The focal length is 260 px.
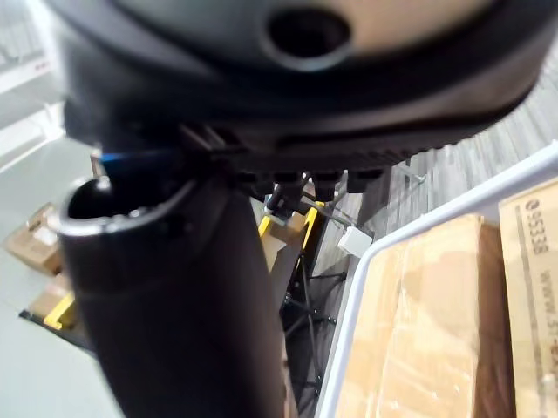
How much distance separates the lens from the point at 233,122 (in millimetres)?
50

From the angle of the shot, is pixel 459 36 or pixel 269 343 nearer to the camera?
pixel 459 36

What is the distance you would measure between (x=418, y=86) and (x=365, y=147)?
0.050 ft

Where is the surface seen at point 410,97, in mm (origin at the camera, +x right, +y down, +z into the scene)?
(23, -21, 49)

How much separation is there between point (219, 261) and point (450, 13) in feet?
0.202

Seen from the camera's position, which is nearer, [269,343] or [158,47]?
[158,47]

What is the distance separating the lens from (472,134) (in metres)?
0.062

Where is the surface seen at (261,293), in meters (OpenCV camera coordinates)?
(-0.006, 0.020, 0.064)

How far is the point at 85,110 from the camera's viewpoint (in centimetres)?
4.8

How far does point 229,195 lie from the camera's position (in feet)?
0.190

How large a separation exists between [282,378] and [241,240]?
1.72 inches

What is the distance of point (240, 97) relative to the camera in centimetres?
4.8

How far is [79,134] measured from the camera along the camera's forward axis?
0.183ft

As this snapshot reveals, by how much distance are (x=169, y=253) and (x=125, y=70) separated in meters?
0.033

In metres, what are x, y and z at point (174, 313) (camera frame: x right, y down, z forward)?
(-0.021, 0.019, 0.049)

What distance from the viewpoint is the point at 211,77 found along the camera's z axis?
1.80 inches

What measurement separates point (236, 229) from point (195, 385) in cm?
3.5

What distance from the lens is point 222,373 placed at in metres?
0.058

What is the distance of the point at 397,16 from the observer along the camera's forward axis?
42 mm
